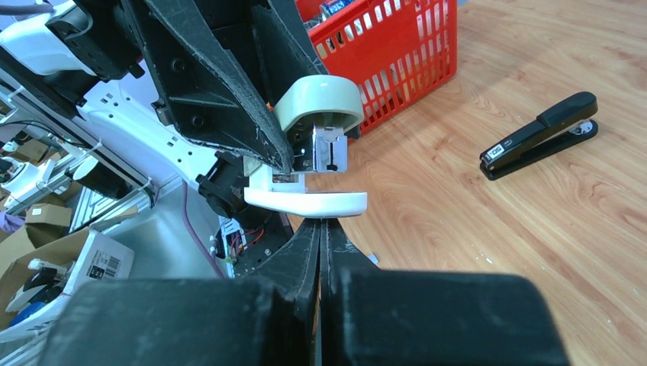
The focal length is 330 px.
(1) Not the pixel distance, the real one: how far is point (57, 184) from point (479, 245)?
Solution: Approx. 52.0 inches.
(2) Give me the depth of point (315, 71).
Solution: Approx. 5.9 inches.
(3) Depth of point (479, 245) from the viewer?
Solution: Approx. 16.0 inches.
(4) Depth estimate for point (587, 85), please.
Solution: Approx. 18.8 inches.
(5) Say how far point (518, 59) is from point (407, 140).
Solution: Approx. 9.6 inches.
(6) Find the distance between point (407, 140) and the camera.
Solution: Approx. 22.3 inches.
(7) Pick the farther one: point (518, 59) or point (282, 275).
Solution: Point (518, 59).
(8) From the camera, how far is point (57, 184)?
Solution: Approx. 44.2 inches.
